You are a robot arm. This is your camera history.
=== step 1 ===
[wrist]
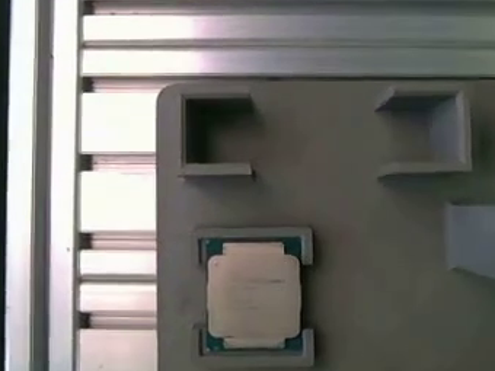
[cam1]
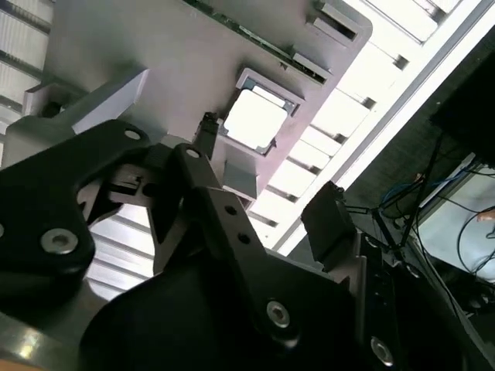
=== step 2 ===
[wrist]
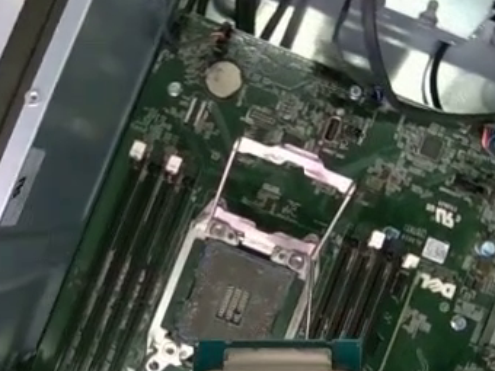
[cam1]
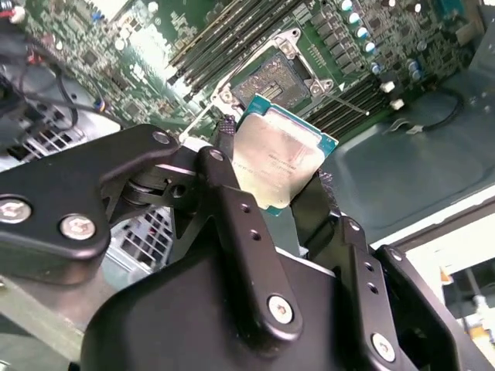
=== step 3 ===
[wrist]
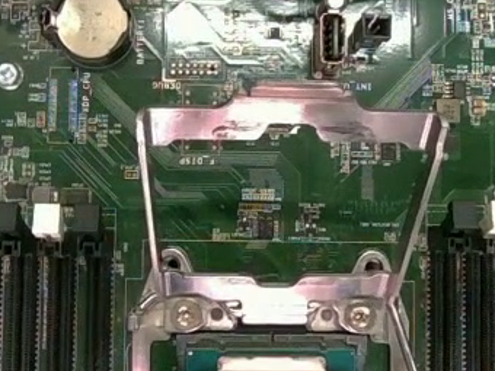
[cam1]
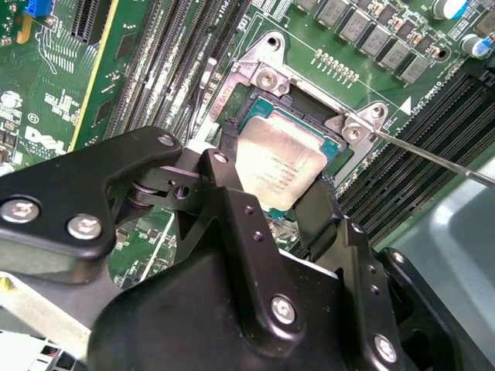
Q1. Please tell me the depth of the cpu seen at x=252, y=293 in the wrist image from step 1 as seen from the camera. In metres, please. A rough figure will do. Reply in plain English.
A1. Around 0.27 meters.

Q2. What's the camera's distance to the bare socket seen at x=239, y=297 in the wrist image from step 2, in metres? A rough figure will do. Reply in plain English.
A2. The depth is 0.32 meters.

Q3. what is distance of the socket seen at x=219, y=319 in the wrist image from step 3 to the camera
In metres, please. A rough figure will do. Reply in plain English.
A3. Close to 0.15 meters.

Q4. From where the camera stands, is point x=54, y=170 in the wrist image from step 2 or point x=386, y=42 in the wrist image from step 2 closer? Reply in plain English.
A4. Point x=54, y=170 in the wrist image from step 2 is in front.

